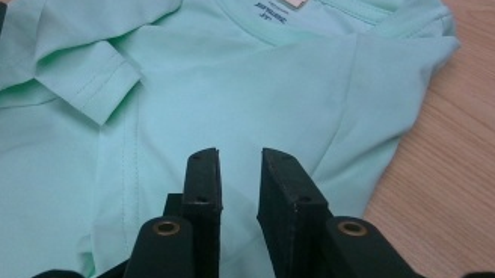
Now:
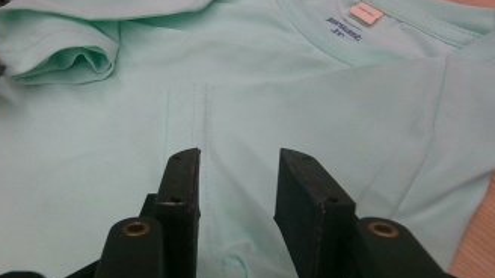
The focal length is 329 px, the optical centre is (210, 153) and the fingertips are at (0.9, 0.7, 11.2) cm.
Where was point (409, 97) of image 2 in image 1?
[325, 72]
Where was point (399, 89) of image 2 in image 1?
[316, 66]
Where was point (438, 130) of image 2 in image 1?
[350, 101]
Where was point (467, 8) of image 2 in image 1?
out of view
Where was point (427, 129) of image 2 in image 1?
[341, 100]
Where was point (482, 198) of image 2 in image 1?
[389, 161]
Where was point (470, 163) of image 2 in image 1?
[377, 129]
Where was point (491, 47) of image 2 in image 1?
[399, 23]
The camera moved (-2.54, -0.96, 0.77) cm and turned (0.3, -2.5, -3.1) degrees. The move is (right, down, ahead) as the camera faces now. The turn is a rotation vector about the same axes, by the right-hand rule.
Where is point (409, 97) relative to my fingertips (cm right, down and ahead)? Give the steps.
Same point in image 1: (325, 72)
Lens distortion: small
Corrected for the turn = (325, 72) rotated by (-0.3, 2.5, 3.1) degrees = (345, 79)
Parallax in x = 345 - 409 = -64 px
Pixels from centre = 345 - 210 = 135 px
Depth = (focal length * move right - pixels from centre * move ahead) / parallax = (329 * (-2.54) - 135 * 0.77) / (-64) = (-835.66 - 103.95) / (-64) = -939.61 / (-64) = 14.7 cm
Right of the camera = (x - centre x) * depth / focal length = (409 - 210) * 14.7 / 329 = 8.9 cm
Down from the camera = (y - centre y) * depth / focal length = (97 - 153) * 14.7 / 329 = -2.5 cm
From the fingertips = (right, down, depth) - fingertips = (8.9, -2.5, 14.7) - (0.9, 0.7, 11.2) = (8.0, -3.2, 3.5) cm
Would closing now pinch that exact spot? no
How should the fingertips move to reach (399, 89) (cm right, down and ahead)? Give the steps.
Same point in image 1: (316, 66)
Lens distortion: small
Corrected for the turn = (316, 66) rotated by (-0.3, 2.5, 3.1) degrees = (337, 73)
Parallax in x = 337 - 399 = -62 px
Pixels from centre = 337 - 210 = 127 px
Depth = (focal length * move right - pixels from centre * move ahead) / parallax = (329 * (-2.54) - 127 * 0.77) / (-62) = (-835.66 - 97.79) / (-62) = -933.45 / (-62) = 15.1 cm
Right of the camera = (x - centre x) * depth / focal length = (399 - 210) * 15.1 / 329 = 8.7 cm
Down from the camera = (y - centre y) * depth / focal length = (89 - 153) * 15.1 / 329 = -2.9 cm
From the fingertips = (right, down, depth) - fingertips = (8.7, -2.9, 15.1) - (0.9, 0.7, 11.2) = (7.8, -3.6, 3.9) cm
Would closing now pinch that exact spot? no
